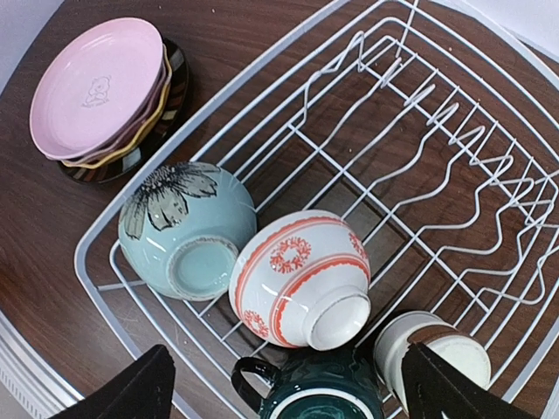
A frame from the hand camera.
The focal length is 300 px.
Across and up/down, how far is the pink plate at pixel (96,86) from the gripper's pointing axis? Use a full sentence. To center the pink plate at pixel (96,86) on the tool axis, the gripper moves 23.4 centimeters to the left and 10.5 centimeters up.
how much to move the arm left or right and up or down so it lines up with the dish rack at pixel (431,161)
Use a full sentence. Depth aside, aligning with the dish rack at pixel (431,161) needs a move of 15.4 centimeters to the right and 1.7 centimeters up.
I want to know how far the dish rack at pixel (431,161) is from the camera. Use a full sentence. Seen from the camera, the dish rack at pixel (431,161) lies at a depth of 28.5 centimeters.
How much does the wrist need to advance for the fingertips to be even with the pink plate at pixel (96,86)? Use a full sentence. The forward offset of the pink plate at pixel (96,86) from the gripper's fingertips along the gripper's pointing direction is 26.6 centimeters.
